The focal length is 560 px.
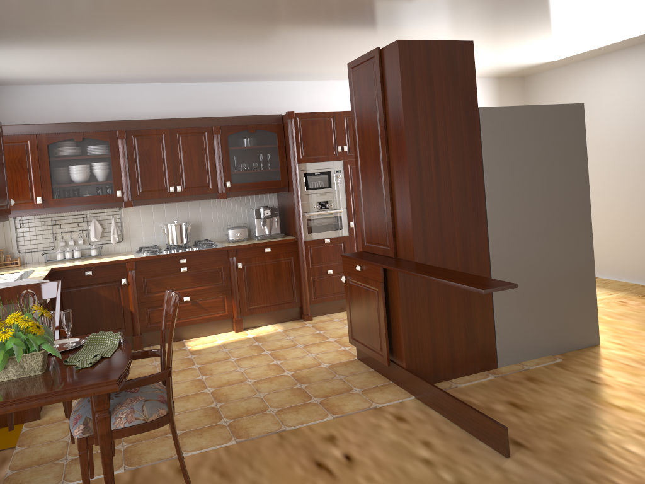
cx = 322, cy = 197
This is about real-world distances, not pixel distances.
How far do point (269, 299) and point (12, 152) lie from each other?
258cm

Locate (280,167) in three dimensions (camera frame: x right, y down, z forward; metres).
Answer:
(-0.41, -0.29, 5.50)

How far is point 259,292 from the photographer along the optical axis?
209 inches

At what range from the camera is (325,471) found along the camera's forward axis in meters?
2.63

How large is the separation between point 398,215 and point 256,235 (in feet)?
7.25

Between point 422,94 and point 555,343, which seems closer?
point 422,94

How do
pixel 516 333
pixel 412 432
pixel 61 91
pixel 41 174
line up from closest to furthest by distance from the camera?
pixel 412 432
pixel 516 333
pixel 41 174
pixel 61 91

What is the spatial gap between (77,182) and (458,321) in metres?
3.39

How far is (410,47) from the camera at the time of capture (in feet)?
11.5

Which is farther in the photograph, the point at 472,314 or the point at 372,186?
the point at 372,186

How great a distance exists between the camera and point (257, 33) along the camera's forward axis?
4003mm

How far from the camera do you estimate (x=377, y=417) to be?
3162 mm

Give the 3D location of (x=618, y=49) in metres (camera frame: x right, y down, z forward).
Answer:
(3.07, -1.54, 5.78)

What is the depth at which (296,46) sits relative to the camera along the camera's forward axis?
14.8 ft

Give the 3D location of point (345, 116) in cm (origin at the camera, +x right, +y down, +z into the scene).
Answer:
(23, -82, 563)

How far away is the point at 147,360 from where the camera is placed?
15.0 ft

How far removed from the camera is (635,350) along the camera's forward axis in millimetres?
3880

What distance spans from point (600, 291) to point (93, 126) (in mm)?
5136

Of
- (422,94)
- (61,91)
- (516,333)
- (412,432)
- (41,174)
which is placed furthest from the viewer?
(61,91)

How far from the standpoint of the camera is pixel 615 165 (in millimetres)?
5996

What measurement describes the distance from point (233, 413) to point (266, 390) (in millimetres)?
372

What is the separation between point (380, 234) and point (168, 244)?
230 centimetres

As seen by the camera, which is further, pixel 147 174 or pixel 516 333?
pixel 147 174
